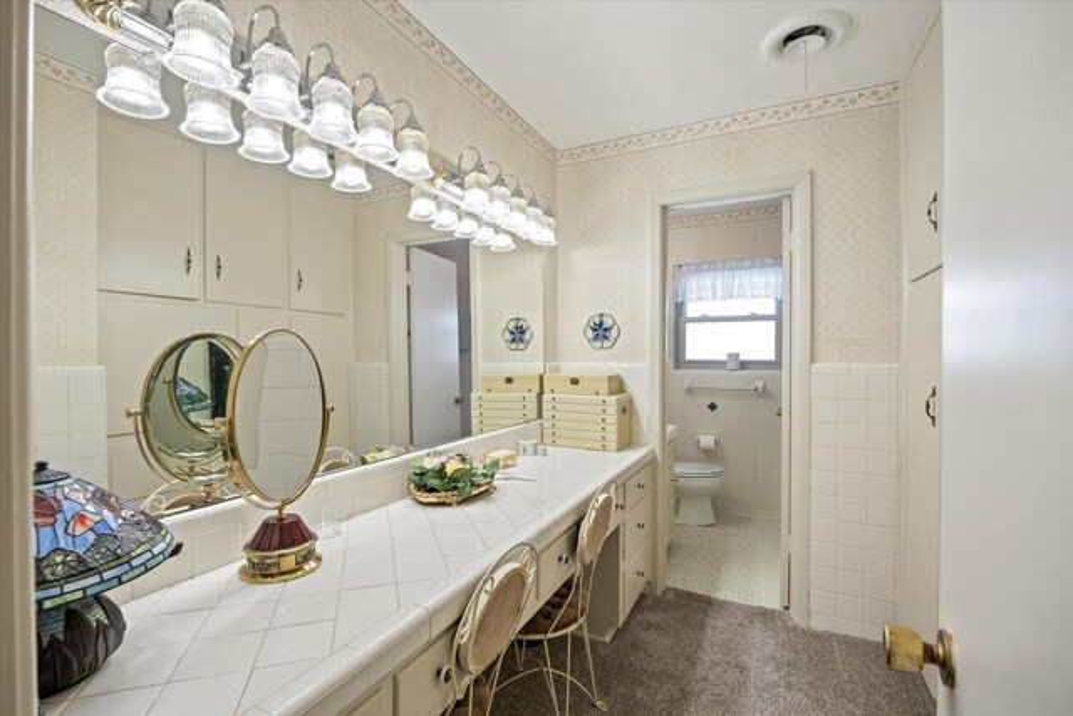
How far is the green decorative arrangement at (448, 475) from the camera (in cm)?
155.3
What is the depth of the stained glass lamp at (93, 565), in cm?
67.5
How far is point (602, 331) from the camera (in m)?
2.664
